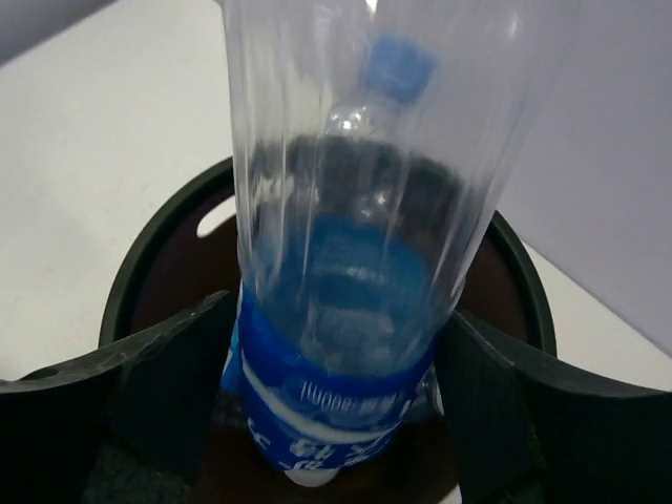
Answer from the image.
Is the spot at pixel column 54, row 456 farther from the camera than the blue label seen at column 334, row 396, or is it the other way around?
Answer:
That would be the blue label seen at column 334, row 396.
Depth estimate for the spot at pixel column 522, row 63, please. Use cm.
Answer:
The depth is 31.9 centimetres.
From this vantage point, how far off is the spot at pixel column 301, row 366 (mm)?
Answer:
Maybe 114 millimetres.
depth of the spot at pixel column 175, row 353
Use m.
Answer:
0.103 metres or so.
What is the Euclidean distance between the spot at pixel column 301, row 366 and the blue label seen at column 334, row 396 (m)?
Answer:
0.013 metres or so.
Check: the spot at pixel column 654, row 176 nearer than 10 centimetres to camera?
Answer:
no
